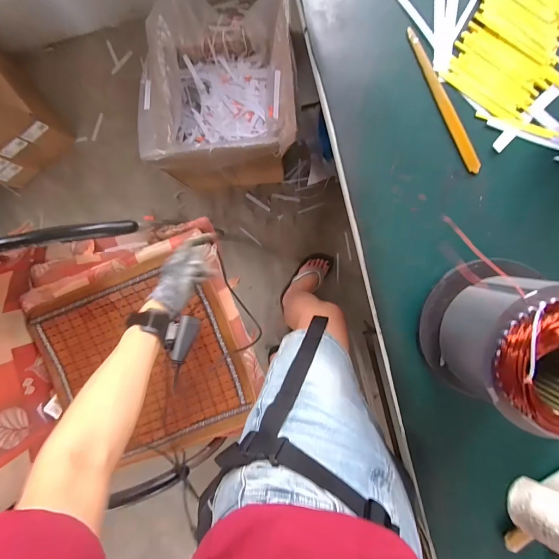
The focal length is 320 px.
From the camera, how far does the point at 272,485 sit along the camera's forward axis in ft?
1.125

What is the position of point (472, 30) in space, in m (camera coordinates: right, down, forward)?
(0.262, -0.338, 0.429)

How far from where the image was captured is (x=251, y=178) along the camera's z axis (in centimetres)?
110.1

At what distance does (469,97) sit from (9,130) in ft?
4.026

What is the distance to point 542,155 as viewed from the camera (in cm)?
44.0

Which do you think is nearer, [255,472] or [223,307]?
[255,472]

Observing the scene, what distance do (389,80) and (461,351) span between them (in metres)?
0.378

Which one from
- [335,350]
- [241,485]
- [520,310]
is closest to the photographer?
[520,310]

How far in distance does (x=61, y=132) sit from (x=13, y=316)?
82.1 cm

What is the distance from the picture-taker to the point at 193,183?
3.646ft

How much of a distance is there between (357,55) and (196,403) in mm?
706

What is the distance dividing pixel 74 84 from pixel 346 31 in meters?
1.176

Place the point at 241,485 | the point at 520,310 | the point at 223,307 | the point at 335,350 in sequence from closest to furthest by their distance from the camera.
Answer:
the point at 520,310 < the point at 241,485 < the point at 335,350 < the point at 223,307

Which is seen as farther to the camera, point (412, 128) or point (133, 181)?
point (133, 181)

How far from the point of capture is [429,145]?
44.9 cm

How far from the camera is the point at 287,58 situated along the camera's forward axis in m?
0.770

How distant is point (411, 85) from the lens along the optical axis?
43.9 centimetres

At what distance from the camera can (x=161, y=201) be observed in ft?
3.877

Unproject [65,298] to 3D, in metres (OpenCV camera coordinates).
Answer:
(-0.471, 0.041, 0.695)

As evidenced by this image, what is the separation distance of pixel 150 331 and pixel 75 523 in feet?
0.831

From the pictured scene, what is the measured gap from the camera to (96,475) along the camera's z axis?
288 mm

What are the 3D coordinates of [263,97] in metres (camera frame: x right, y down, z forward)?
(-0.046, -0.537, 0.935)

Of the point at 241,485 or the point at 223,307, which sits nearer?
the point at 241,485
